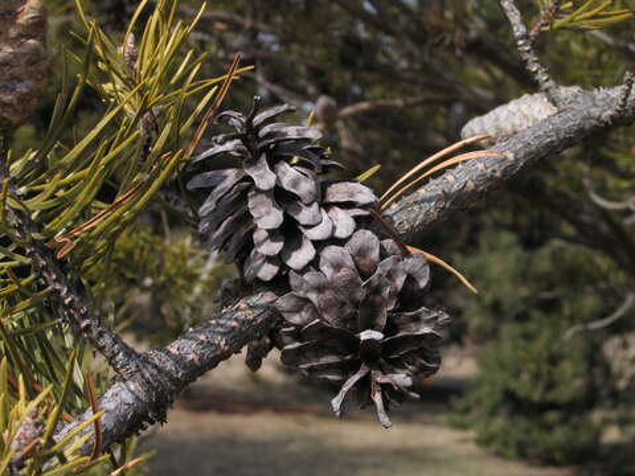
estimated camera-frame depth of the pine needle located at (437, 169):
30.0 centimetres.
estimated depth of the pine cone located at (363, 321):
25.5 centimetres.
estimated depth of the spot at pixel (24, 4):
22.9 centimetres.
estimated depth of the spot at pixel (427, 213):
28.5 centimetres.
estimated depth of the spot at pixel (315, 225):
26.2 centimetres.
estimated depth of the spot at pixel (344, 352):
25.8 centimetres.
